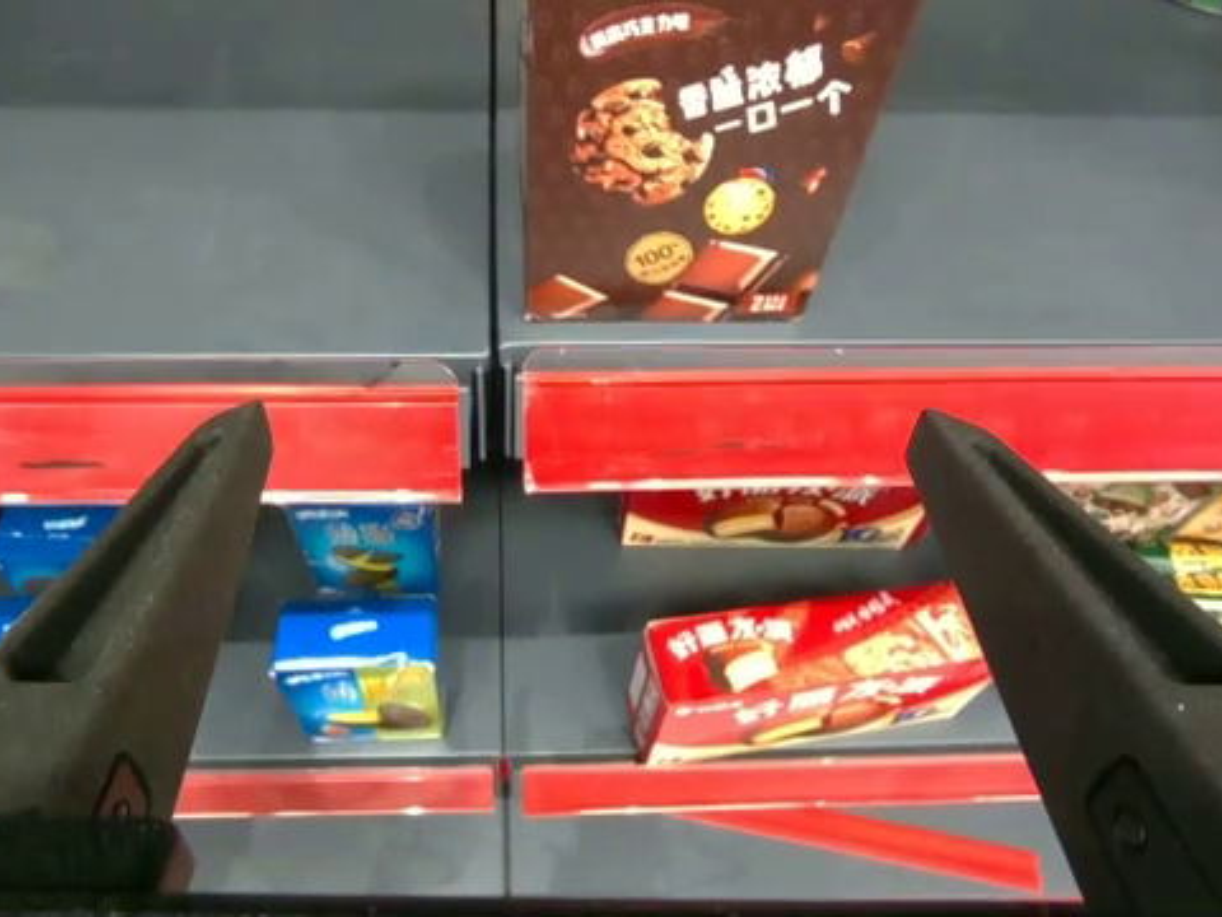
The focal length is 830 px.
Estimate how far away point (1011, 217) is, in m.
0.30
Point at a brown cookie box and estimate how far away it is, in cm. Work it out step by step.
Position in the image: (706, 103)
Endpoints: (525, 160), (859, 160)
Span in the image = 859 − 525 = 334 px
Physical span ≈ 8.8 cm
Depth = focal length × physical span / span in the image = 830 × 8.8 / 334 = 21.9 cm
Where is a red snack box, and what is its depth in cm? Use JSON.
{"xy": [790, 673], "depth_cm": 51.3}
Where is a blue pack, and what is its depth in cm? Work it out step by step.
Position in the image: (355, 648)
Endpoints: (271, 674), (433, 667)
Span in the image = √((433 − 271)² + (674 − 667)²) = 162 px
Physical span ≈ 9.8 cm
Depth = focal length × physical span / span in the image = 830 × 9.8 / 162 = 50.2 cm
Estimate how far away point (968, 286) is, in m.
0.28
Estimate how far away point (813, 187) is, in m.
0.23
